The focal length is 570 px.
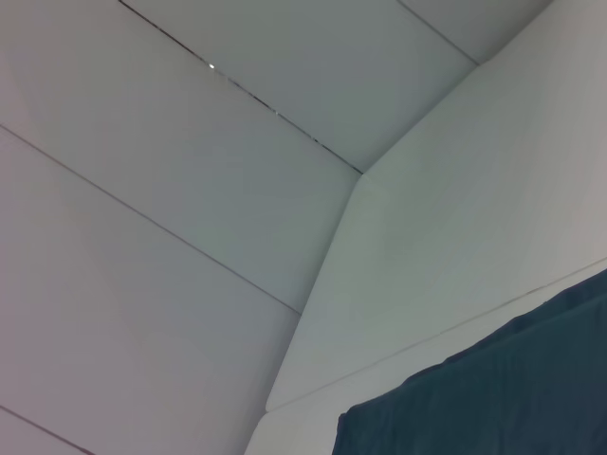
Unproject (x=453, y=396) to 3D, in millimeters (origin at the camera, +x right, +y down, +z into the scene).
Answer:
(130, 149, 518)

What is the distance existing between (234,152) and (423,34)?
447mm

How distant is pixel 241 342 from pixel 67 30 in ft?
2.28

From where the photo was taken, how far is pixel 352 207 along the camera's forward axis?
1270 millimetres

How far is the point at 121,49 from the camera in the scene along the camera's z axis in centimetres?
117.6

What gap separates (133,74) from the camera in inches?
46.04

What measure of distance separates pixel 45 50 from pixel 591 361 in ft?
3.53

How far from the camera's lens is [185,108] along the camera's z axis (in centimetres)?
120.1

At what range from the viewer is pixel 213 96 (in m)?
1.25

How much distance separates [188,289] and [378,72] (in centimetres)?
55.9

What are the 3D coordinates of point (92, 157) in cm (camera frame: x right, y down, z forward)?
(-39.9, -13.4, 106.6)

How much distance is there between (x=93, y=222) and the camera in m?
1.02

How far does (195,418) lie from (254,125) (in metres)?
0.63

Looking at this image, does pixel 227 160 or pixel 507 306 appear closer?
pixel 507 306

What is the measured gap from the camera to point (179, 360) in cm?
100.0

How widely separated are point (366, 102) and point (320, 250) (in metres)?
0.33

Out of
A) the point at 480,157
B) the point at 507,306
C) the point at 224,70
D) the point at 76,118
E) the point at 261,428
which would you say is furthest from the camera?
the point at 224,70

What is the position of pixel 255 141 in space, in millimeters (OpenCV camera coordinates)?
(-117, -195, 1259)

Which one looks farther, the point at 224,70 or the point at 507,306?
the point at 224,70

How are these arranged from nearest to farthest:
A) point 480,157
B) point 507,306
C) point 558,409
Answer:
point 558,409 → point 507,306 → point 480,157

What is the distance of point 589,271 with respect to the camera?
0.46m

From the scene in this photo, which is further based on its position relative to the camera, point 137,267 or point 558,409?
point 137,267

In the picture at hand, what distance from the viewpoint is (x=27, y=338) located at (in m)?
0.91
